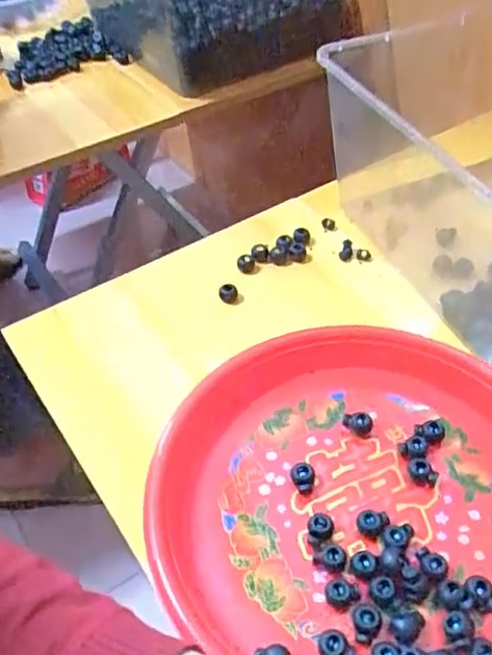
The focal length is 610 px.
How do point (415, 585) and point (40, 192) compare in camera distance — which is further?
point (40, 192)

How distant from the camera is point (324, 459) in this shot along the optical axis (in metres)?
0.40

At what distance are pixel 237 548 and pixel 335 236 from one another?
1.000ft

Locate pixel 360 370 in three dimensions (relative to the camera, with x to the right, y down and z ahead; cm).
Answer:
(8.2, 3.1, 43.4)

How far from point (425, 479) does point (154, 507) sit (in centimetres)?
16.8

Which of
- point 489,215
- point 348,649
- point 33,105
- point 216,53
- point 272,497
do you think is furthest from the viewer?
point 216,53

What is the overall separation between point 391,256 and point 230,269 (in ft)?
0.47

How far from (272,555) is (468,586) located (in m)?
0.11

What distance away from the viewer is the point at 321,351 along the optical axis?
43.7cm

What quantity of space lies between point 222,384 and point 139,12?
0.59 m

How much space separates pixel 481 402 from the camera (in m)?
0.41

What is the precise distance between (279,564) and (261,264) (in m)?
0.26

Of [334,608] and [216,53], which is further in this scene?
[216,53]

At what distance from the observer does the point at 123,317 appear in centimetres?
51.7

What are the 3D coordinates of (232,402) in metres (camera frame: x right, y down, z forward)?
(-0.009, 0.052, 0.418)

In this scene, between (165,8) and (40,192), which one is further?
(40,192)

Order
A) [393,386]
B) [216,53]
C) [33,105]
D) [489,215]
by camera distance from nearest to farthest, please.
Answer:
[393,386] → [489,215] → [33,105] → [216,53]

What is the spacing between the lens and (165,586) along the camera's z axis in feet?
1.09

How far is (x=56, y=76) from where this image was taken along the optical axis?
794 mm

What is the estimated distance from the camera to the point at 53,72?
2.633 ft

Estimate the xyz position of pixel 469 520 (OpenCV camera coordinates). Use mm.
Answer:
(135, 116, 363)

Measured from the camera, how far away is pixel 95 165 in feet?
4.14

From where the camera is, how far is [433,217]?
545mm
